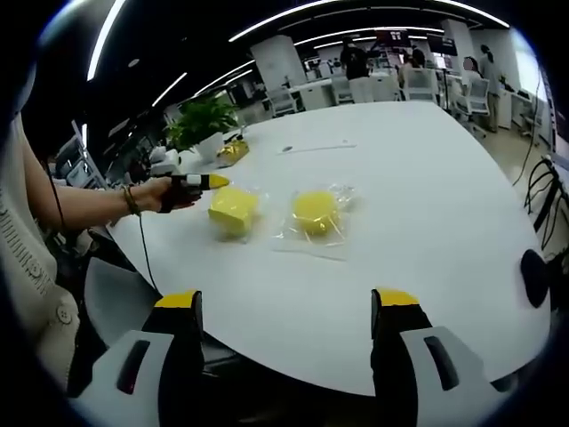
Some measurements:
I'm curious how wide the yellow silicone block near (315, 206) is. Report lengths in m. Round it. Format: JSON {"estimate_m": 0.08}
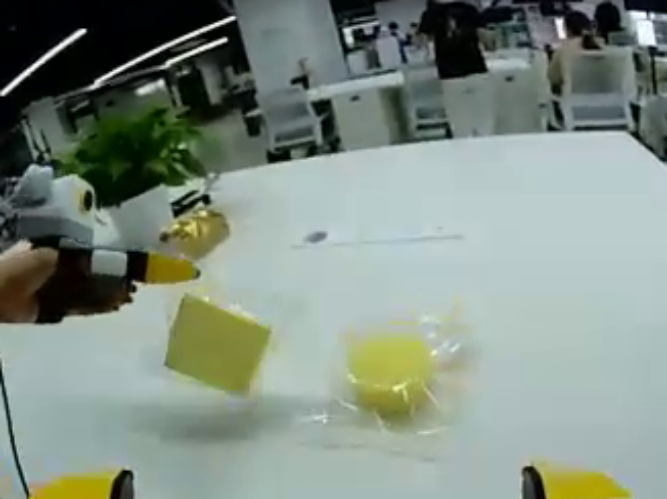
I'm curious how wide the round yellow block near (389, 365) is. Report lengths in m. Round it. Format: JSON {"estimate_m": 0.07}
